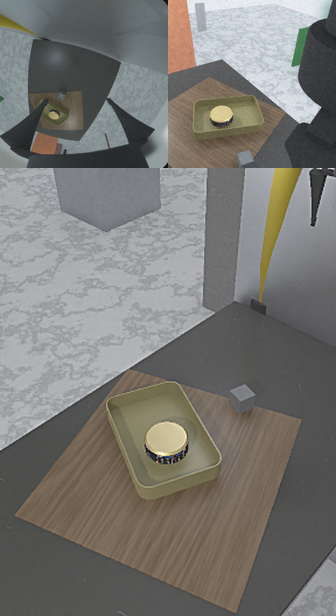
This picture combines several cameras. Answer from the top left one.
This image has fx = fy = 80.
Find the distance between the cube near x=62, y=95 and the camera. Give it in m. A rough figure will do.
I'd estimate 0.45 m.
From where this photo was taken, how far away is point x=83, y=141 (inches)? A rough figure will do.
About 86 in.
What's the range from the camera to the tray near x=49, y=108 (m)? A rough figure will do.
About 0.52 m from the camera.
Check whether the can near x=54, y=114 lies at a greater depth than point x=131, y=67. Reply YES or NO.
NO
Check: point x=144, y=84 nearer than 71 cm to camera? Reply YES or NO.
NO
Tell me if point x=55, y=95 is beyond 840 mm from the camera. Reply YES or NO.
NO
